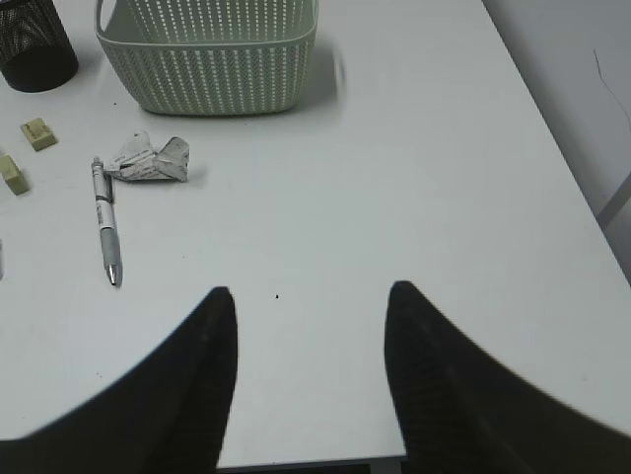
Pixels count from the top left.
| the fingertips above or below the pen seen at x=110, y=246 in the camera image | below |
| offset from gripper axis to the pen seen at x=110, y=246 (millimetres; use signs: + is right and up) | (-160, -111) |
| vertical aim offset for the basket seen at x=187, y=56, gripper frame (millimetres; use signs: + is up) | 25 |
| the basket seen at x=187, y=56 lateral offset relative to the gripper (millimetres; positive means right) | -104 |
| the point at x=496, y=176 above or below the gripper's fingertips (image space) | above |
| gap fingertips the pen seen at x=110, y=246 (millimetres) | 321 |
